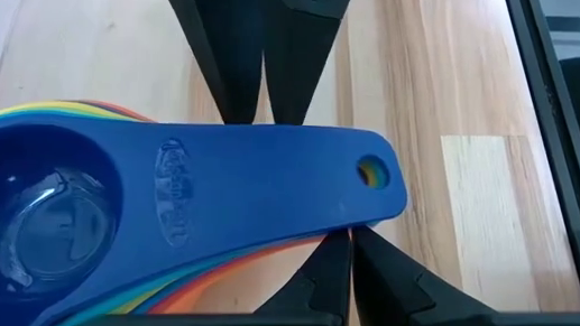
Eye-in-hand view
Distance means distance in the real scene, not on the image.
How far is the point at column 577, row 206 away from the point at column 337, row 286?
Around 16.1cm.

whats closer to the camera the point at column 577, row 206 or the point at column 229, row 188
The point at column 229, row 188.

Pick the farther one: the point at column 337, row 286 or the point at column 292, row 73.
The point at column 292, row 73.

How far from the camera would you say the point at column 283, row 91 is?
Around 11.0cm.

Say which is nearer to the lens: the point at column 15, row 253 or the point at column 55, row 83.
The point at column 15, row 253.

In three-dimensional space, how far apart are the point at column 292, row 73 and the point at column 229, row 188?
Around 4.0cm.

